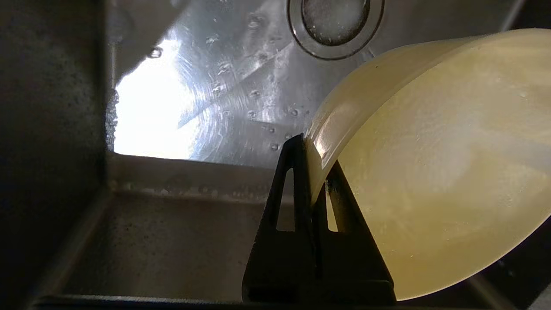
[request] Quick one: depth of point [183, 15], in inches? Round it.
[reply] 12
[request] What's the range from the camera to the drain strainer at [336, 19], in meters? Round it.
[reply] 0.33
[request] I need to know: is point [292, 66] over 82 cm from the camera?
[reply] no
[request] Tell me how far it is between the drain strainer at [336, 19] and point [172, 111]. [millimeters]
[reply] 224
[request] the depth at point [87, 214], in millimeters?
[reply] 315
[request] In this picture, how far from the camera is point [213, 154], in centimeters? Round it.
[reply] 38
